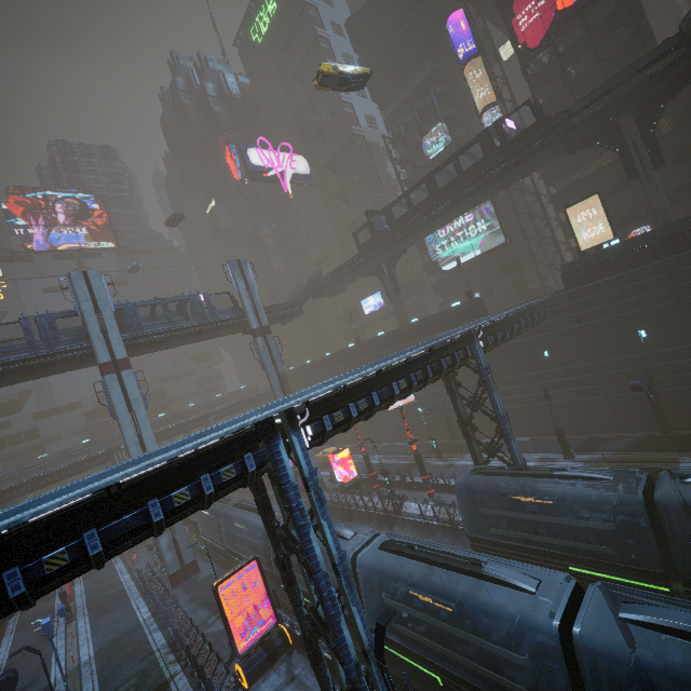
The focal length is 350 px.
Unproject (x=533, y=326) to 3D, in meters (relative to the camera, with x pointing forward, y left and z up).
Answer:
(27.98, -15.26, 1.53)

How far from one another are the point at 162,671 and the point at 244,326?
29.2 meters

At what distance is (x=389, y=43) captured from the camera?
45.6 meters

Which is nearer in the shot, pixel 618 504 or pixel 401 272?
pixel 618 504

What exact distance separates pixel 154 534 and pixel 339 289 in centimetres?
4659

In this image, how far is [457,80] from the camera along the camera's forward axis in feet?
150

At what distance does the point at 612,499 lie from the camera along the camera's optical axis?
1452 centimetres

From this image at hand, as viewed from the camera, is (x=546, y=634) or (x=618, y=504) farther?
(x=618, y=504)

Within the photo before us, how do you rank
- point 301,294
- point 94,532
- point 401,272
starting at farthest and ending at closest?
point 401,272
point 301,294
point 94,532

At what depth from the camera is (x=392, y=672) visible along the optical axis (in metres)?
14.3

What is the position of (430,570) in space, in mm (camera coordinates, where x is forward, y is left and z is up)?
(13680, -3356, -8913)

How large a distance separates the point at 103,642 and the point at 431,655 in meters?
25.0

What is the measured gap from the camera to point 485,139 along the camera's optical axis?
1174 inches

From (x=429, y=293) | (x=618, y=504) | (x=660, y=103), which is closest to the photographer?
(x=618, y=504)

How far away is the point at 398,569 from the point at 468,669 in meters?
4.61

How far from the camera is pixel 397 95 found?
4681cm

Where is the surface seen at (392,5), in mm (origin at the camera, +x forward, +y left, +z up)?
(44250, -6015, 43489)

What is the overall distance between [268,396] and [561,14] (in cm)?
6266

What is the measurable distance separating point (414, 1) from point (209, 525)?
6211 centimetres

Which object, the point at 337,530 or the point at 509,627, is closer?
the point at 509,627

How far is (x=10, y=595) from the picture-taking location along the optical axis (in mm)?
6938

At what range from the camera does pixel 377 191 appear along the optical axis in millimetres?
58375

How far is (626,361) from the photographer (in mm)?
25859
